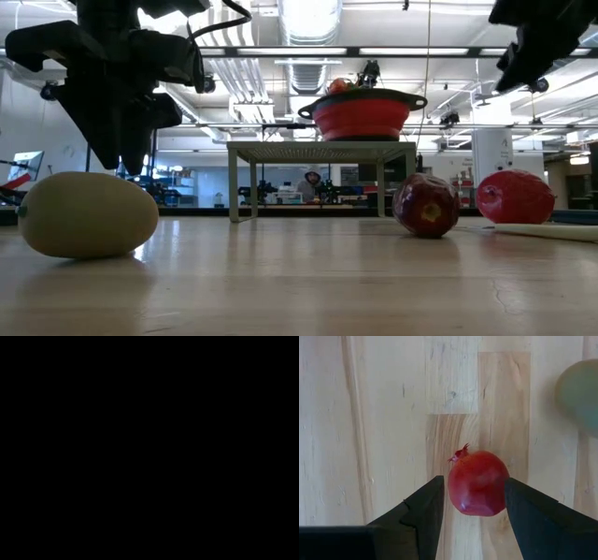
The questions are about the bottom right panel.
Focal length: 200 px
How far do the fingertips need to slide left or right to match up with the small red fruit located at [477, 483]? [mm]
It comes to 4mm right.
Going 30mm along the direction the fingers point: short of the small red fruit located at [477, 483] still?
nope
